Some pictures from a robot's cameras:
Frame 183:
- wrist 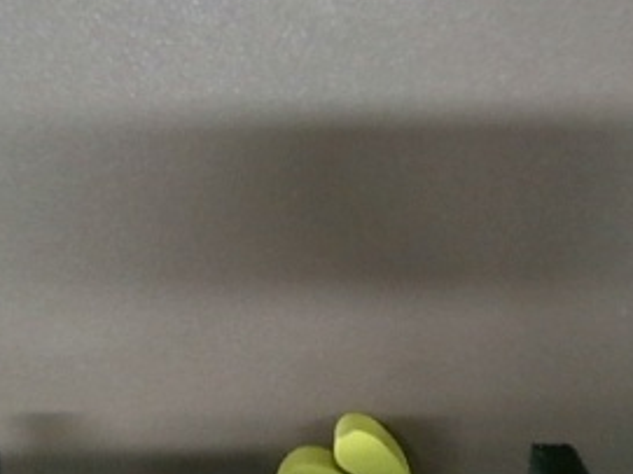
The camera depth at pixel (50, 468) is 17.1 cm.
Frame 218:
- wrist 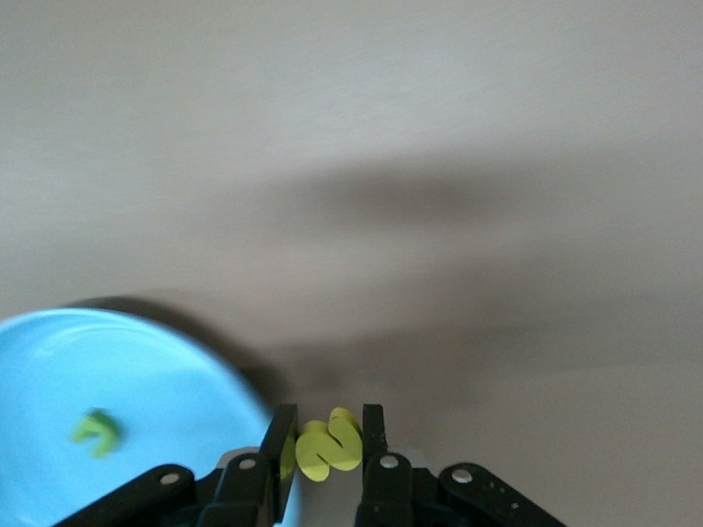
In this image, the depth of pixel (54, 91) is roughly 19.9 cm.
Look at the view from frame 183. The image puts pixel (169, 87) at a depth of 15.7 cm.
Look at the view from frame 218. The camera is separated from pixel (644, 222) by 18.4 cm.
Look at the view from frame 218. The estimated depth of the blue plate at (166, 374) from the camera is 22.4 cm.
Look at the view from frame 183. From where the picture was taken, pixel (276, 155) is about 15.9 cm away.
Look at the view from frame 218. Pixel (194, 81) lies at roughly 19.0 cm from the camera.
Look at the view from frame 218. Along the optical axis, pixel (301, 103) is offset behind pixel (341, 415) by 4.5 cm.
